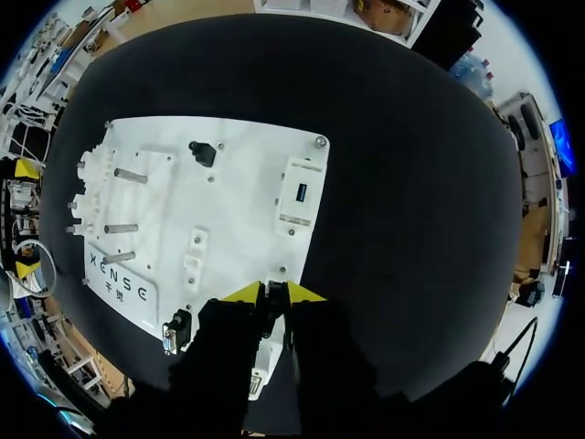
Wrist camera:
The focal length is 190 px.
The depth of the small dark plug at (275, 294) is ten centimetres.
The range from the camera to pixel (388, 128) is sixteen centimetres.
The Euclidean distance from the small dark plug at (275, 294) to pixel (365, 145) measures fifteen centimetres.
